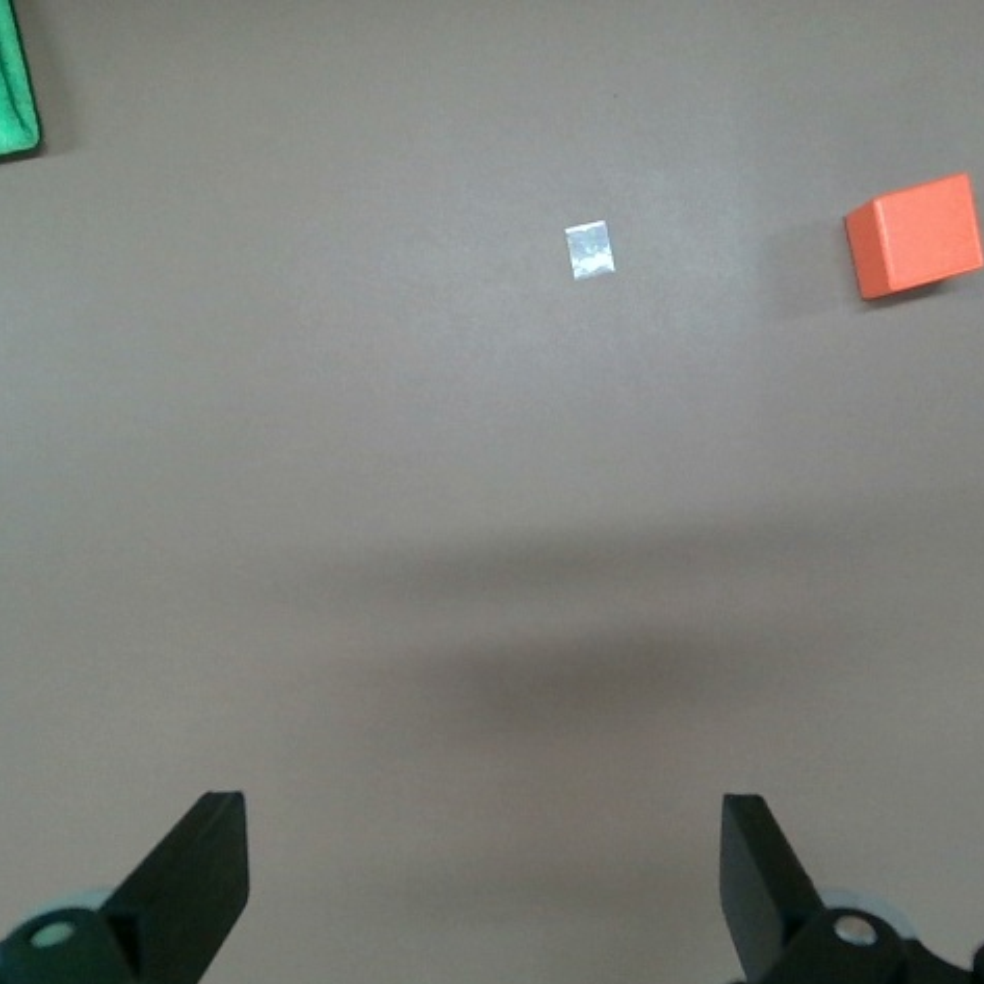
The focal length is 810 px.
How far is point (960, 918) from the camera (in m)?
0.516
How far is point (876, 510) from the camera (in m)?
0.483
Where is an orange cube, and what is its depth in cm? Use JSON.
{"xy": [916, 234], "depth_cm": 41.6}
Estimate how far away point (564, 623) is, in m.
0.507
